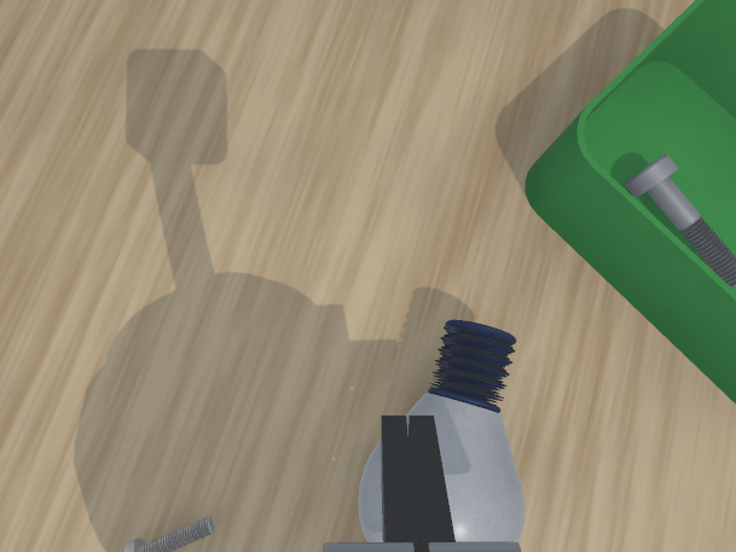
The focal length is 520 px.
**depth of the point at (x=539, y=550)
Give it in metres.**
0.191

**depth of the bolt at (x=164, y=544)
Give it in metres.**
0.176

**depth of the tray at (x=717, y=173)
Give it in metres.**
0.225

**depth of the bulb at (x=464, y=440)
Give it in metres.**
0.154

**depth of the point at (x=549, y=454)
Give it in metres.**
0.199

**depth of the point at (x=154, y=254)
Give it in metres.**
0.204

